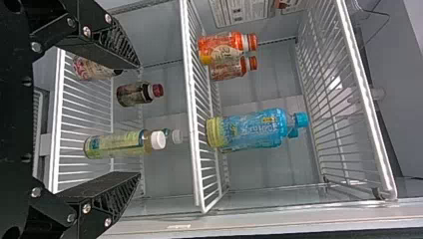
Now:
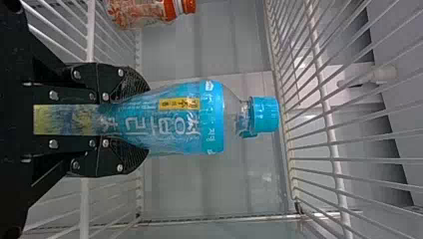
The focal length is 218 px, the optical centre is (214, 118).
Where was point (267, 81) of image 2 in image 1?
[300, 101]
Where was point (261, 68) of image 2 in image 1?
[296, 93]
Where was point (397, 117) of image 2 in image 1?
[388, 120]
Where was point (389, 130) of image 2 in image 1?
[385, 129]
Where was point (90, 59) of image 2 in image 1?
[211, 103]
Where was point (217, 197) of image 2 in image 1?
[273, 176]
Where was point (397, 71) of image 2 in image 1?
[385, 92]
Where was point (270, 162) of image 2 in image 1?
[306, 153]
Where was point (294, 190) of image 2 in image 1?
[323, 169]
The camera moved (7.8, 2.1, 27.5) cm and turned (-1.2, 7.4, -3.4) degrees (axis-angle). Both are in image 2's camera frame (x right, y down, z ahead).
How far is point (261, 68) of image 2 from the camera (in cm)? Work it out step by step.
In image 1: (296, 93)
Lens distortion: small
With the camera's turn undone = (296, 93) rotated by (1.2, -7.4, 3.4) degrees = (267, 93)
Disparity in y = 93 - 68 = 25 px
Pixels from centre = 93 - 118 = -25 px
Depth = (focal length × move down - pixels from centre × move ahead) / disparity = (218 × 2.1 - (-25) × 27.5) / 25 = (457.8 - (-687.5)) / 25 = 1145.3 / 25 = 45.8 cm
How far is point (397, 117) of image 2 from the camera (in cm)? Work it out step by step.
In image 1: (388, 120)
Lens distortion: small
With the camera's turn undone = (388, 120) rotated by (1.2, -7.4, 3.4) degrees = (346, 124)
Disparity in x = 346 - 397 = -51 px
Pixels from centre = 346 - 214 = 132 px
Depth = (focal length × move right - pixels from centre × move ahead) / disparity = (218 × 7.8 - 132 × 27.5) / (-51) = (1700.4 - 3630) / (-51) = -1929.6 / (-51) = 37.8 cm
